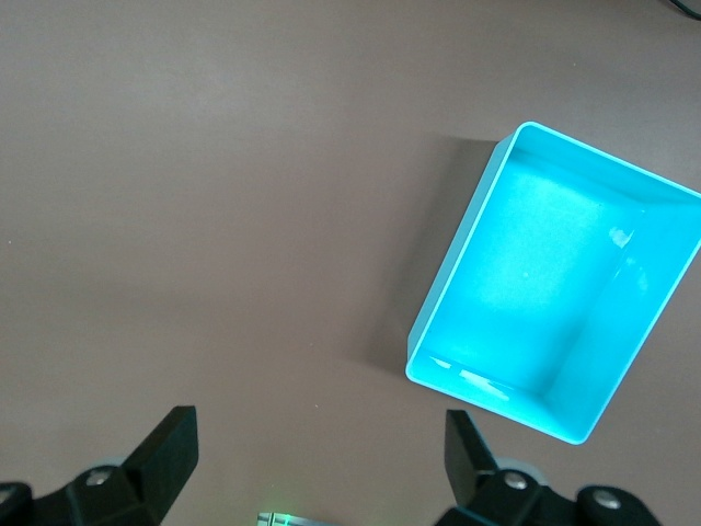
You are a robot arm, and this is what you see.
(1) Give me the range from the camera to the spot at <667, 343>. Report lengths in centimetres.
Solution: 59.0
(2) Camera distance of the spot at <238, 300>? Report lengths in centimetres.
Solution: 60.0
(3) Give me the range from the camera to the spot at <599, 223>. Report lengths in centimetres.
Solution: 56.3
